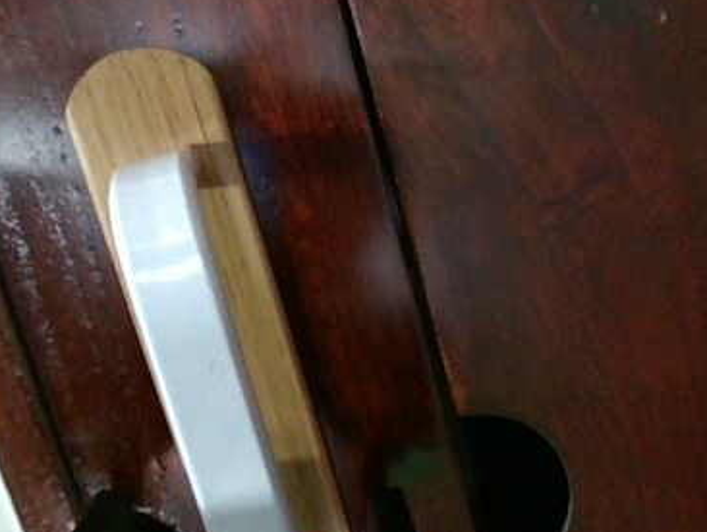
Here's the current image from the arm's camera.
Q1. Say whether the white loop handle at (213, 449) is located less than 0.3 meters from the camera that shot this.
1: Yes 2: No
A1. 1

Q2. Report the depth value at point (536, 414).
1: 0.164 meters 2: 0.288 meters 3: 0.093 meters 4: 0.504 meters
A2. 1

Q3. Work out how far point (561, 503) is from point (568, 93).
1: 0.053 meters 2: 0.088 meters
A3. 2

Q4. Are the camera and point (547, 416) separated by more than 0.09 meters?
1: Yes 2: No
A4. 1

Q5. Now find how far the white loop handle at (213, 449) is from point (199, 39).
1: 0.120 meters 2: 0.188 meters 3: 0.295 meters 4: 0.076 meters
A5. 4

